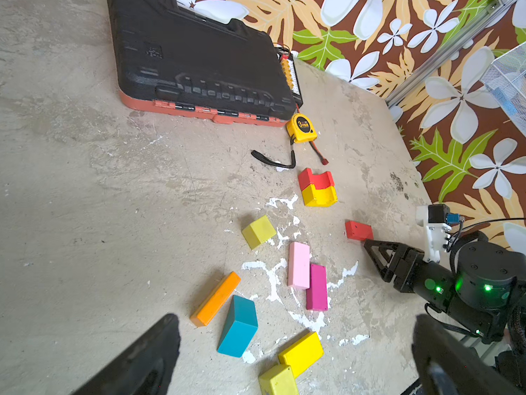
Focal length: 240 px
(1) If the wrist camera rolled 180 degrees about its lens axis, on which side of the pink bar near 299,251 would the orange bar near 219,296 appear, right or left? Answer in JSON.
Solution: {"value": "right"}
(2) If I exchange the positions of the orange bar near 219,296 and the pink bar near 299,251, which way does the pink bar near 299,251 travel in this photo, left or right? Answer in JSON.
Solution: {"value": "left"}
